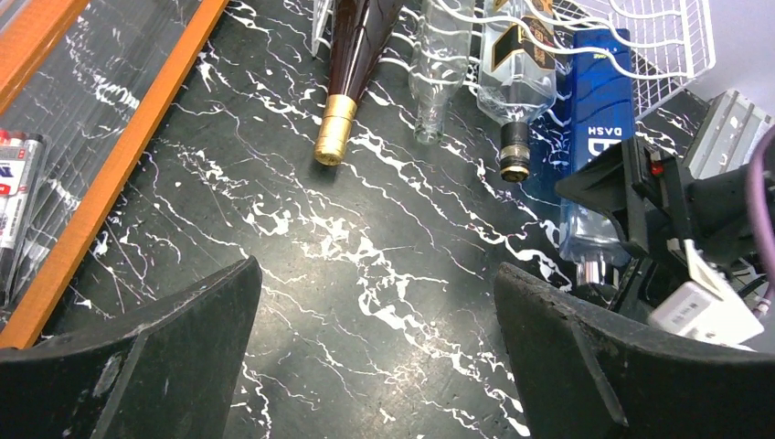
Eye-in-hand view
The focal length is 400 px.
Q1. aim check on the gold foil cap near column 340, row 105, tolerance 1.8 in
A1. no

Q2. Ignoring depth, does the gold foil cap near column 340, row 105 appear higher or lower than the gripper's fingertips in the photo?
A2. higher

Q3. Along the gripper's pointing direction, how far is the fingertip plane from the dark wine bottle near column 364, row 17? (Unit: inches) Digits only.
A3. 13.0

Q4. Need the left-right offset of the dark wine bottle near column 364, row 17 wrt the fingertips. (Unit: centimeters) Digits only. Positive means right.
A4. -1.4

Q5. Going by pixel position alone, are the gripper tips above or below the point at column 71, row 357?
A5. above

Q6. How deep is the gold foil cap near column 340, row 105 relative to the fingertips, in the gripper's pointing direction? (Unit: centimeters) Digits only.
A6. 24.1

